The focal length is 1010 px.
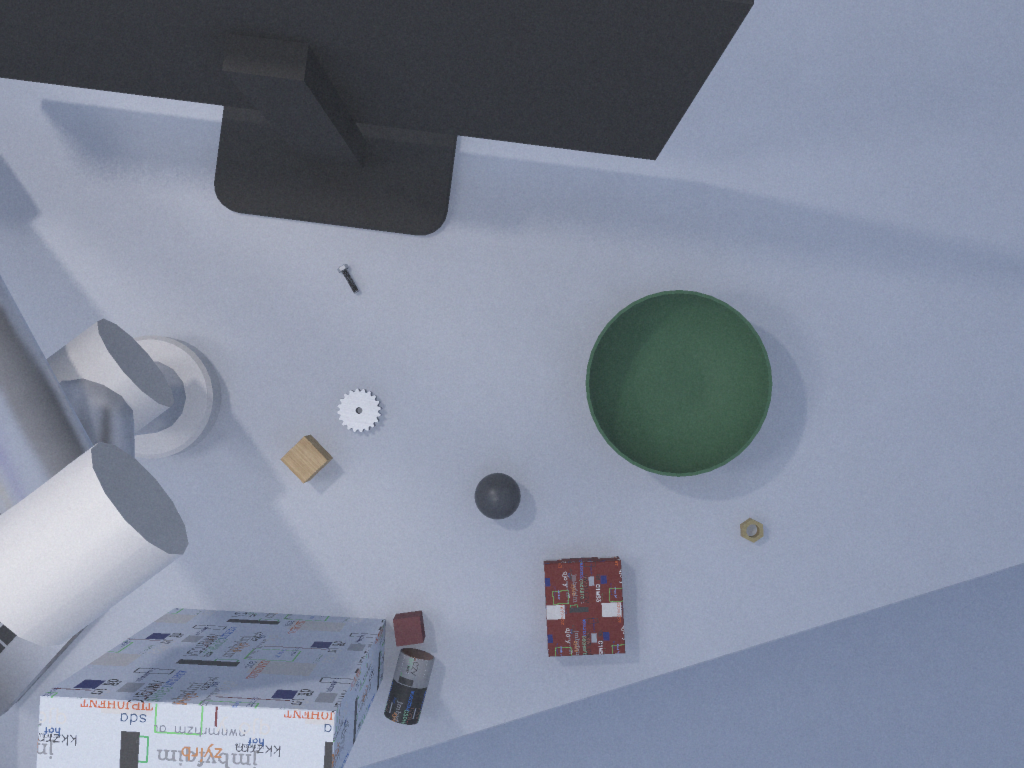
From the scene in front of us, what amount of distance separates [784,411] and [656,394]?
12.2 centimetres

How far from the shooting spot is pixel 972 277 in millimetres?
953

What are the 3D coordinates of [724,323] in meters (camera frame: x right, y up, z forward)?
(0.194, 0.055, 0.921)

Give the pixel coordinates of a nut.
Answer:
[758,533]

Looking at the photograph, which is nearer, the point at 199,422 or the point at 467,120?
the point at 467,120

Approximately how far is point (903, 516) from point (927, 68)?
0.423m

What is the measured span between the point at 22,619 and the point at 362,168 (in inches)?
20.21

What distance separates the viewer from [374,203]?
0.943m

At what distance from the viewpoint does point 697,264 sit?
37.52 inches

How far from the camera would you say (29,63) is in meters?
0.820

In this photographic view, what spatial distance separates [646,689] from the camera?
161.1 centimetres

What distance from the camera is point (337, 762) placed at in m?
0.698

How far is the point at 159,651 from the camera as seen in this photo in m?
0.802

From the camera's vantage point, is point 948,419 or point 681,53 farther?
point 948,419

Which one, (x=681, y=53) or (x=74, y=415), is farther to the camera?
(x=74, y=415)

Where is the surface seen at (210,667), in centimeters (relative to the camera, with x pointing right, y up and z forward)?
(-22.8, -21.5, 76.5)

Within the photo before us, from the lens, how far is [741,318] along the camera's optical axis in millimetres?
894

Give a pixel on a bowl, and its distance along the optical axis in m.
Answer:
[678, 383], 0.949 m

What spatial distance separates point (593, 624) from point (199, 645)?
1.132 feet
